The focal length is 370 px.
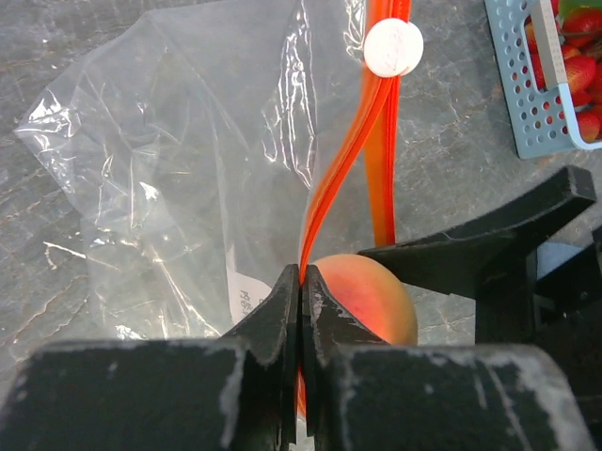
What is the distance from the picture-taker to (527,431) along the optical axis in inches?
1.13

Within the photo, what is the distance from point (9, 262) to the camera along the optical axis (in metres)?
0.312

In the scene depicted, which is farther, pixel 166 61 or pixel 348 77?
pixel 348 77

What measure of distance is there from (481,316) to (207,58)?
323 millimetres

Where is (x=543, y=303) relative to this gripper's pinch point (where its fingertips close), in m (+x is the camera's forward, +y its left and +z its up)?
(0.023, -0.115, -0.018)

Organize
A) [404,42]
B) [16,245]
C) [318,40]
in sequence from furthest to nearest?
1. [318,40]
2. [16,245]
3. [404,42]

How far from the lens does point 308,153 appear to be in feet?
1.206

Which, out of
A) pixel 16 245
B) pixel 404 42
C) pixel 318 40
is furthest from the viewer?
pixel 318 40

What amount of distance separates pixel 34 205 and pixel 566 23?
0.554 meters

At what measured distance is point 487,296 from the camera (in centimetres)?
20.9

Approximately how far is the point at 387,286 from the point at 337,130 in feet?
0.757

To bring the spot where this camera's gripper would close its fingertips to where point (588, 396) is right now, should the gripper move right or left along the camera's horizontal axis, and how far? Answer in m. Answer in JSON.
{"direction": "right", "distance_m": 0.093}

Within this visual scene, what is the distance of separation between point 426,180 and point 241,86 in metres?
0.214

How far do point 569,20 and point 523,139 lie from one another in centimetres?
13.0

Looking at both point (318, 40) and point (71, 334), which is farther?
point (318, 40)

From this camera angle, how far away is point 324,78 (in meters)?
0.374

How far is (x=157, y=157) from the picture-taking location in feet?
1.113

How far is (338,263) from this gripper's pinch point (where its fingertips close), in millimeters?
47

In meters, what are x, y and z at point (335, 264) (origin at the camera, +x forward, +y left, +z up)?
(0.192, -0.015, -0.021)

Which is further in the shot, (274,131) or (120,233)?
(274,131)

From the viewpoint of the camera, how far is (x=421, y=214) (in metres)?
0.388

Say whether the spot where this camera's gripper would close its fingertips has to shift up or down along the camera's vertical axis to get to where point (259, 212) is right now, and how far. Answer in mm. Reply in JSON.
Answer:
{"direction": "up", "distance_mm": 31}

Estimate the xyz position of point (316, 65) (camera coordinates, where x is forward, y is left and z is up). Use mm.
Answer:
(373, -10, 163)

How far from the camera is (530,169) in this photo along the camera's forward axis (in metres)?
0.418

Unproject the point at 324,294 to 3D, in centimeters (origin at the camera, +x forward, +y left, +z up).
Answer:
(11.0, -0.5, -2.1)

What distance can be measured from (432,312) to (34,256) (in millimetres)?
381

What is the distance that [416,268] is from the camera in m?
0.210
